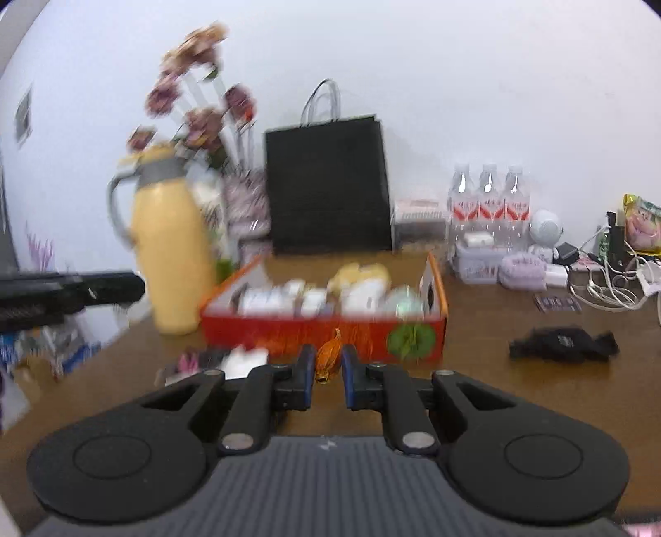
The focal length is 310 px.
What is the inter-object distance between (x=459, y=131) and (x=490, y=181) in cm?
12.5

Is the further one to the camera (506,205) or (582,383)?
(506,205)

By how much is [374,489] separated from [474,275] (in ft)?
1.866

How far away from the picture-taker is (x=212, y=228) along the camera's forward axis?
654 mm

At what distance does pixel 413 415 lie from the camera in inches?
2.60

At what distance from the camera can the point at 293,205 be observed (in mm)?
626

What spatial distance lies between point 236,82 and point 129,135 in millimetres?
460

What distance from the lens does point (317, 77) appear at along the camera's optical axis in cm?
59.5

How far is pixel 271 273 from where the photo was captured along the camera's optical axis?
598 mm

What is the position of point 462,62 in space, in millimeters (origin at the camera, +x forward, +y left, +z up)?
(494, -282, 463)

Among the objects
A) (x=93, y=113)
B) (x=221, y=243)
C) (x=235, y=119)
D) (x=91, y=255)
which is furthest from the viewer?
(x=91, y=255)

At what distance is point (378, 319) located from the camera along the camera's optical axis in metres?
0.333

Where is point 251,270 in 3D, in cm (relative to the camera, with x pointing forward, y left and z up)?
(54.7, 14.5, 1.4)

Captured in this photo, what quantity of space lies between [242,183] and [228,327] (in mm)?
361

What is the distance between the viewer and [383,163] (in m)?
0.550

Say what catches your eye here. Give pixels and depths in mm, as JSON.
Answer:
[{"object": "yellow jug", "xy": [169, 252], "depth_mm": 438}, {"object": "orange cardboard box", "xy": [322, 328], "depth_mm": 354}, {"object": "black paper bag", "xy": [330, 186], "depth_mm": 587}]

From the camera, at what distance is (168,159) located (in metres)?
0.423

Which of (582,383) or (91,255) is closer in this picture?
(582,383)
